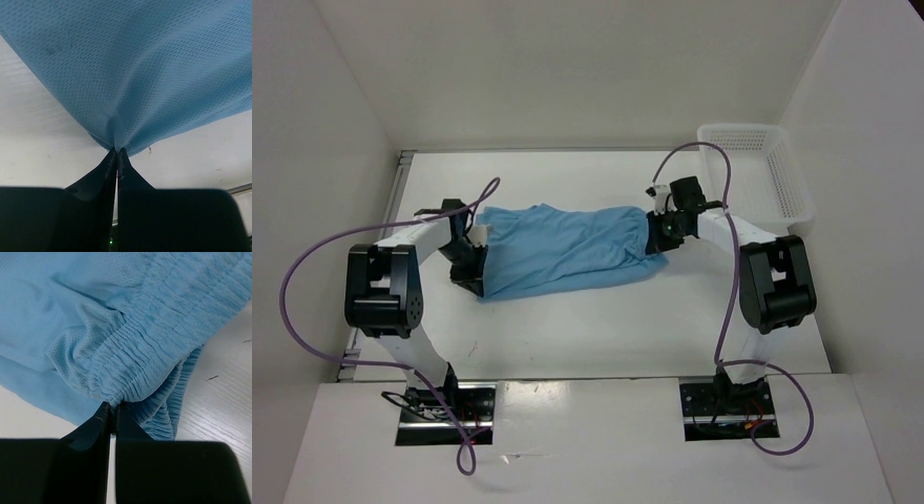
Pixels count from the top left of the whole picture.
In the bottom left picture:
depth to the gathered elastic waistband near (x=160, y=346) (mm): 121
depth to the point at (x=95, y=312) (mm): 143
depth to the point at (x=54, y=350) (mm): 160
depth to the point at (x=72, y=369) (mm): 155
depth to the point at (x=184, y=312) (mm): 114
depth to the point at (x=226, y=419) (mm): 170
